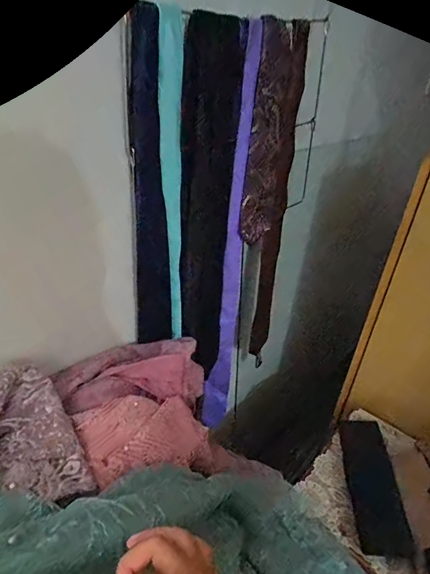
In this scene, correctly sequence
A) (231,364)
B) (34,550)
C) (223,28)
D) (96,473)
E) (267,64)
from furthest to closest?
1. (231,364)
2. (267,64)
3. (223,28)
4. (96,473)
5. (34,550)

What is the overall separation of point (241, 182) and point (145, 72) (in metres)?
0.253

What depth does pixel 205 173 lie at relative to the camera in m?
0.634

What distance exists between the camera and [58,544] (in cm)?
31.5

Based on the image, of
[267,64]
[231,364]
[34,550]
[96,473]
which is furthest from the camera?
[231,364]

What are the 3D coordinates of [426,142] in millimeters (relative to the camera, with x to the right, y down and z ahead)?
(335, -229, 618)

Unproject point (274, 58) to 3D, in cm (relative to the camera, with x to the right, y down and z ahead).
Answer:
(9.2, -35.1, 59.8)

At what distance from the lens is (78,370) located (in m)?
0.550

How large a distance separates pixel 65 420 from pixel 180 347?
0.190m

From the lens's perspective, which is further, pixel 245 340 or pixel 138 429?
pixel 245 340

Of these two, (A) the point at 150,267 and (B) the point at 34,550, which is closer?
(B) the point at 34,550

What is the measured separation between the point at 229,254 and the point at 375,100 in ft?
1.436

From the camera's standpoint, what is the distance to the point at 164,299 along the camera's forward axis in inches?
24.88

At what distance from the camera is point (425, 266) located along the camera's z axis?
72.6 centimetres

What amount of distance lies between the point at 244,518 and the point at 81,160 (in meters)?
0.517

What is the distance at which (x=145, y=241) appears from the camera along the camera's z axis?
566 mm

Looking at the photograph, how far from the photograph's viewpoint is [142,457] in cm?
47.0

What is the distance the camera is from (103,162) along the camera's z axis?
506 millimetres

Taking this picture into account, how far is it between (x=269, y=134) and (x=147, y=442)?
1.661 ft

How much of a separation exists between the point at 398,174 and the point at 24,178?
0.681m

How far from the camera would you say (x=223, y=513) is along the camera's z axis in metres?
0.501

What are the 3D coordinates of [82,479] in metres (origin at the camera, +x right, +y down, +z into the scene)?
(-0.150, 0.218, 0.443)

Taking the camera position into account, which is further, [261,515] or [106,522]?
[261,515]
